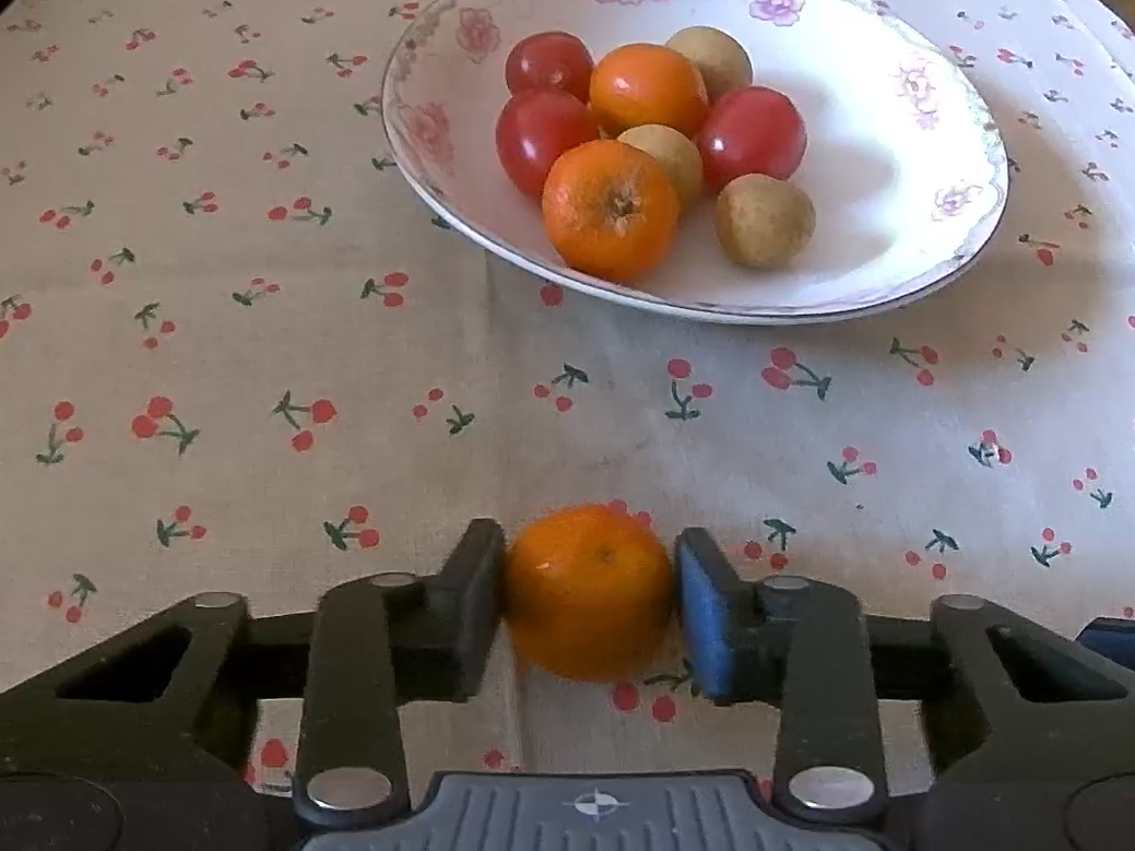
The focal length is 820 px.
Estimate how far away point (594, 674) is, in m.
0.14
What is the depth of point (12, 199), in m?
0.22
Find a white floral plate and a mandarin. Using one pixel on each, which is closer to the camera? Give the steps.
White floral plate: at (903, 174), depth ≈ 24.4 cm
Mandarin: at (588, 583), depth ≈ 13.6 cm
Compare the depths: 13.6 < 24.4
Answer: mandarin
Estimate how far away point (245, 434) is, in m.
0.18
